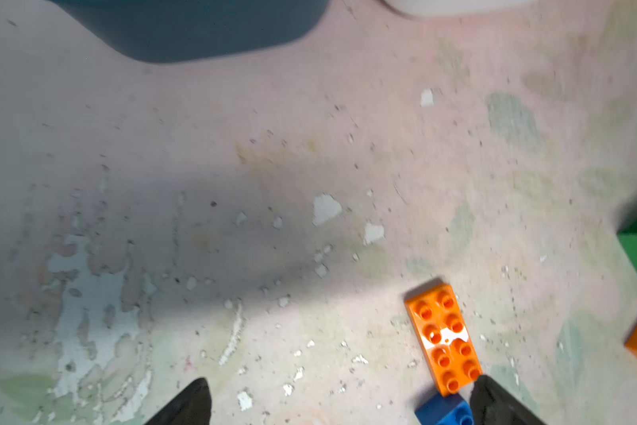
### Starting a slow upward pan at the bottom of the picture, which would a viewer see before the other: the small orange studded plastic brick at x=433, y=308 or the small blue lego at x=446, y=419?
The small blue lego.

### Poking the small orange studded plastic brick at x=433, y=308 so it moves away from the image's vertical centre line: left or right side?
Left.

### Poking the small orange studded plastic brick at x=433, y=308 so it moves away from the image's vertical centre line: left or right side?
Left.

